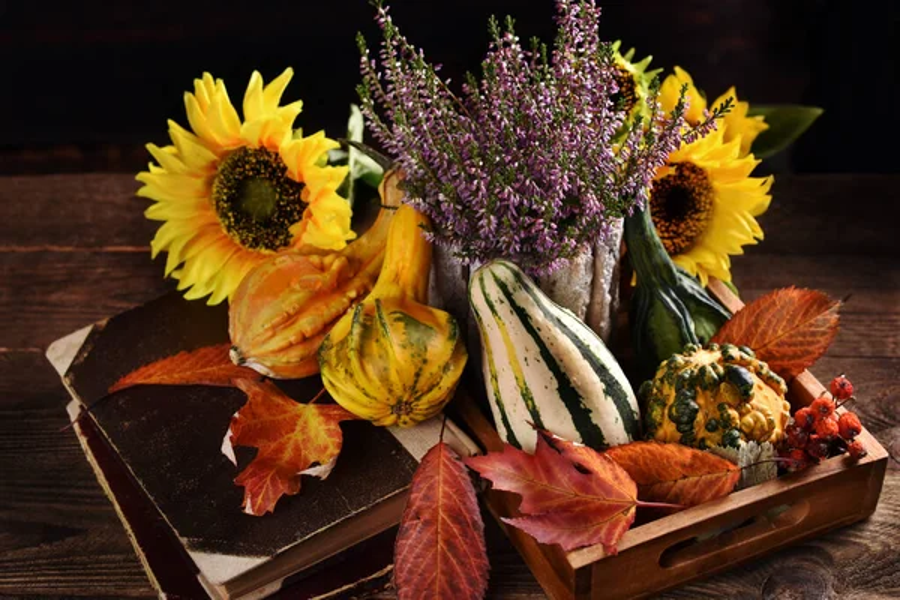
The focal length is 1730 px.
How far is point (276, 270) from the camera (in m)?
1.098
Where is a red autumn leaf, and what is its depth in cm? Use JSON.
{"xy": [564, 494], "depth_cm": 96.5}
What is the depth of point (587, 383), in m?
0.985
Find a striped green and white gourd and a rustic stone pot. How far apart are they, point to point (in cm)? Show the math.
Striped green and white gourd: pixel (546, 366), depth ≈ 98.1 cm
Rustic stone pot: pixel (561, 287), depth ≈ 103.7 cm
Difference in the image plane ≈ 4.7 cm
Depth difference = 103.7 - 98.1 = 5.6 cm
Distance = sqrt(difference in the image plane^2 + depth difference^2) = sqrt(4.7^2 + 5.6^2) = 7.3 cm
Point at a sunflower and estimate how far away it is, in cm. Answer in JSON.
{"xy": [242, 186], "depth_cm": 116.1}
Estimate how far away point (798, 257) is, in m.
1.255
